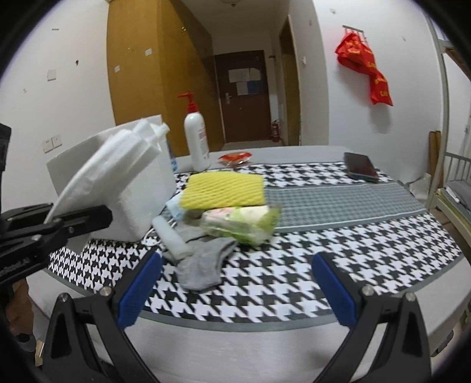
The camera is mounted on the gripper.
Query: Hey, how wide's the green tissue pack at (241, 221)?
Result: About 4 cm.
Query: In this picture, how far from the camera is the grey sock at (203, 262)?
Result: About 17 cm.
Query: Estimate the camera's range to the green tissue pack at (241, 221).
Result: About 20 cm.
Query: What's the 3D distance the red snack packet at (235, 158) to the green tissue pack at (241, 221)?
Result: About 26 cm.
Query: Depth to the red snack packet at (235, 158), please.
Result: About 43 cm.
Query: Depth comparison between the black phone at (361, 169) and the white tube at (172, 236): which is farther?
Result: The black phone.
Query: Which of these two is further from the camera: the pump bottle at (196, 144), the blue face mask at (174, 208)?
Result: The pump bottle.
